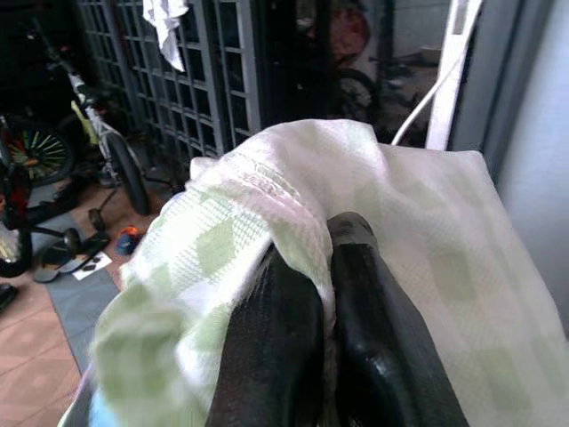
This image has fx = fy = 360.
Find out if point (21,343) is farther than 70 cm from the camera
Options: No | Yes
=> Yes
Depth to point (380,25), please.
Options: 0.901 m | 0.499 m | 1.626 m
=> 0.901 m
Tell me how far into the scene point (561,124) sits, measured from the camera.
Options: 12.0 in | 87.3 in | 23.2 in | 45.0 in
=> 23.2 in
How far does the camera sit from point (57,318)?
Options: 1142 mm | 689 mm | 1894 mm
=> 1142 mm
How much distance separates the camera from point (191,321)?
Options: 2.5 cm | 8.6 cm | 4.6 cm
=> 8.6 cm
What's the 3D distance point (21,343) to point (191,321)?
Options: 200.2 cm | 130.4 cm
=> 130.4 cm
